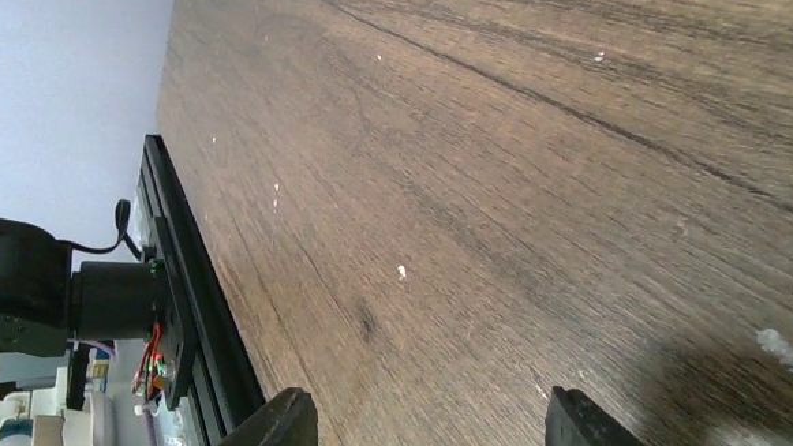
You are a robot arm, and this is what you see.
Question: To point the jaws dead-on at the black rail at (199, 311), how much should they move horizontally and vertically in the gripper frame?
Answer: It's 15.4 centimeters left and 12.9 centimeters down in the gripper's frame.

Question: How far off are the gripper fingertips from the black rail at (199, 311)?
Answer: My estimate: 30.1 centimeters.

